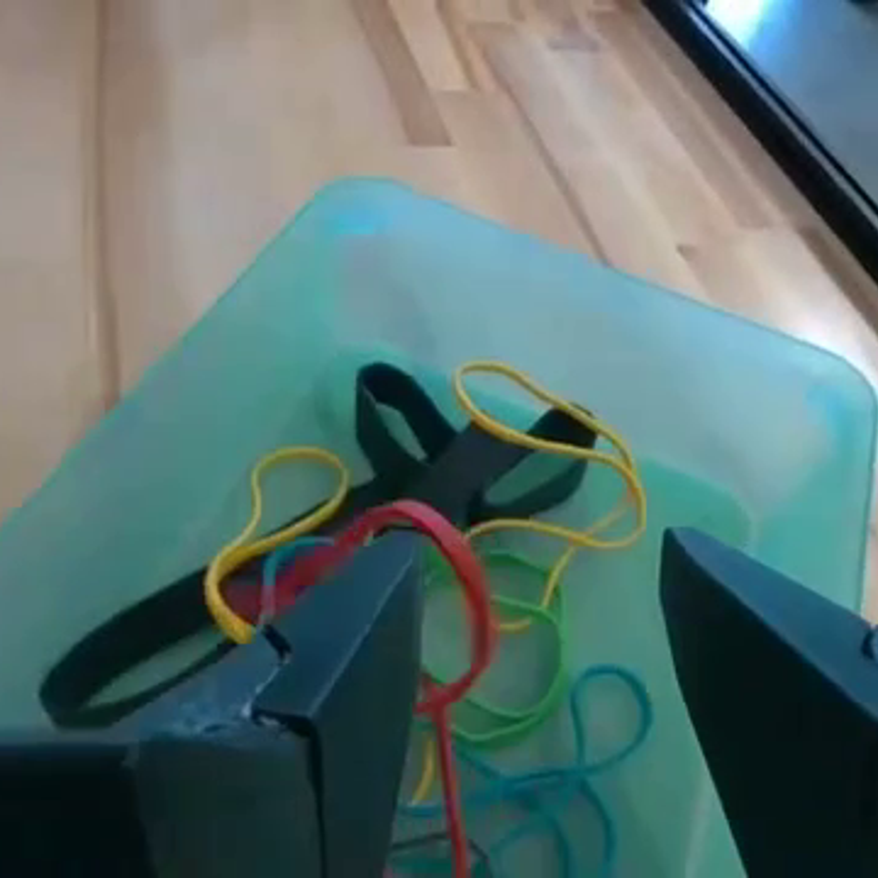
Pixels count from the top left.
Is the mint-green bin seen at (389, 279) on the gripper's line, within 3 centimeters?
no
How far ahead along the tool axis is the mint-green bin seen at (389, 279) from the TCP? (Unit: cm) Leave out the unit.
19.0
